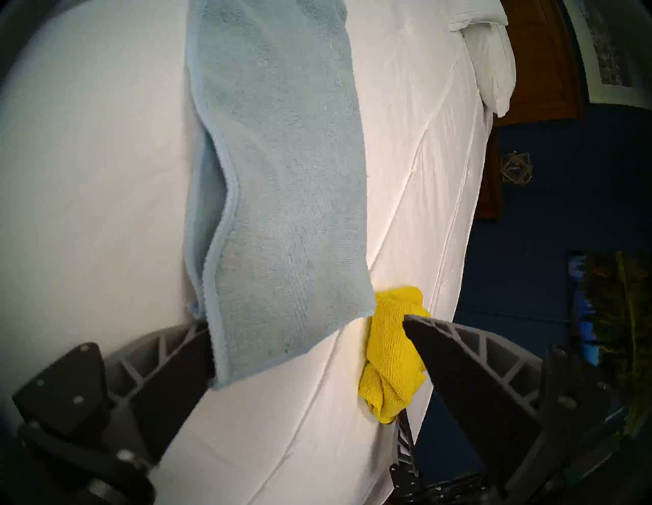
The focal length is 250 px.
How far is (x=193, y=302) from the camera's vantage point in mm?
104

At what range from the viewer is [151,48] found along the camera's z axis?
8.3 centimetres

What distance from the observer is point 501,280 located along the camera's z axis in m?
1.28

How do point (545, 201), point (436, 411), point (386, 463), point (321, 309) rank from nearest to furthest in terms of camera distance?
point (321, 309)
point (386, 463)
point (436, 411)
point (545, 201)

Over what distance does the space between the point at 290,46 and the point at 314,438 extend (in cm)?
27.3

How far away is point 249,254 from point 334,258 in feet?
0.21

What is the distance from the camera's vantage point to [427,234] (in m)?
0.38

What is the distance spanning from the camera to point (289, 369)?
0.15 m

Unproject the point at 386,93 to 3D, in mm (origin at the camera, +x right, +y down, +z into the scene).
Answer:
(74, -187, 276)

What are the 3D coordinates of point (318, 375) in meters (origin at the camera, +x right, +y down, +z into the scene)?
(-0.004, 0.089, 0.172)

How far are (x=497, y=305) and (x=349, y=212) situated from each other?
4.564 ft

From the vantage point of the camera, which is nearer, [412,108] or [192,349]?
[192,349]

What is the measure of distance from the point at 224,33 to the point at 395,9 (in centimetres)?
38.6

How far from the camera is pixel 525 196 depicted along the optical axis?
4.955 ft

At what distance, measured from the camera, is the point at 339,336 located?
0.19 meters

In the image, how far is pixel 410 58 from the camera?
35.1cm

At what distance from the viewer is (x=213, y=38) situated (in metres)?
0.10

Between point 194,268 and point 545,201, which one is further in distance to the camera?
point 545,201

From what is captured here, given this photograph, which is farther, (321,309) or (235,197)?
(321,309)

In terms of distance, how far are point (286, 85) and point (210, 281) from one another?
0.12 m

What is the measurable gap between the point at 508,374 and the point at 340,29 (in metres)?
0.26

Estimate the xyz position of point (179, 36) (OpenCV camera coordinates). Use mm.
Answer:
(-67, -99, 92)

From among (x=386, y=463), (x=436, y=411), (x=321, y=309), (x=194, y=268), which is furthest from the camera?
(x=436, y=411)
